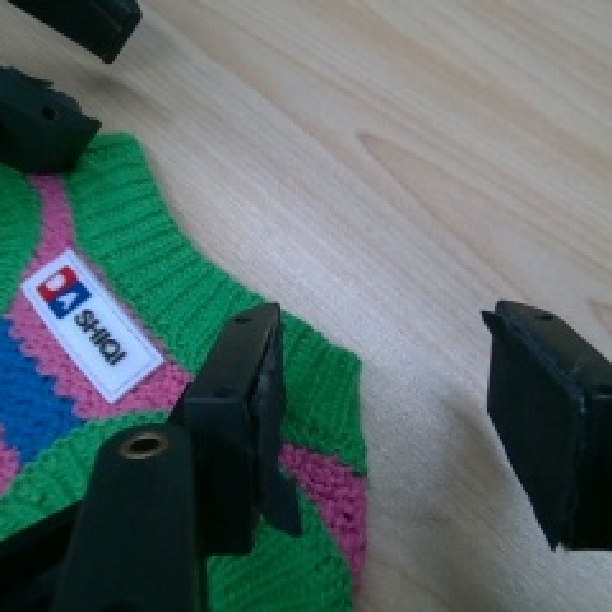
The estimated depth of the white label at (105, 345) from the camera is 10 cm.
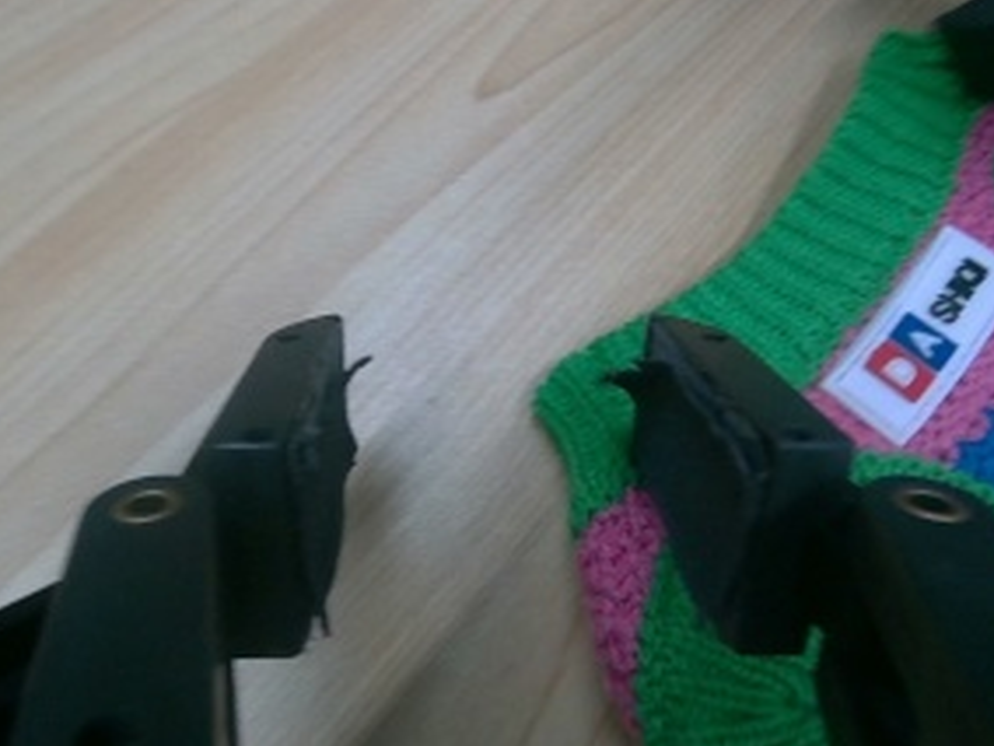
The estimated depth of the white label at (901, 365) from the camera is 12 cm.
